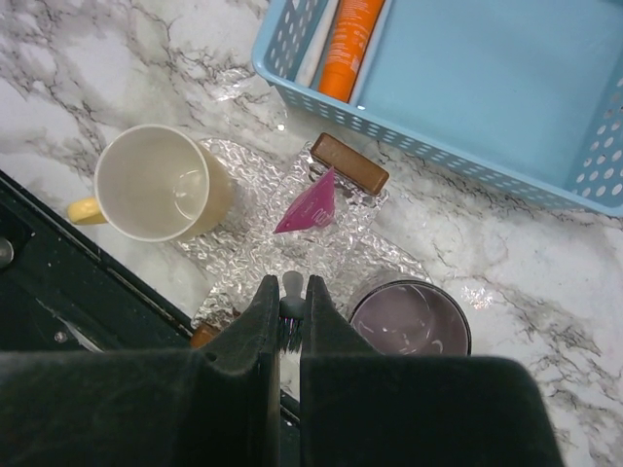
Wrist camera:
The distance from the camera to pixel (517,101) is 34.5 cm.
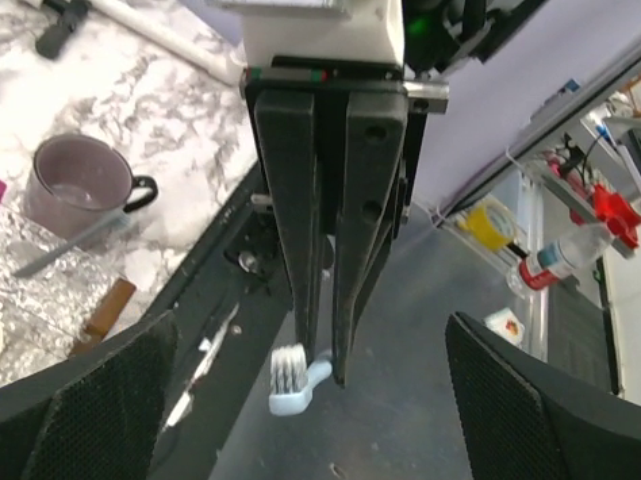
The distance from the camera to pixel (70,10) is 70.4 cm.
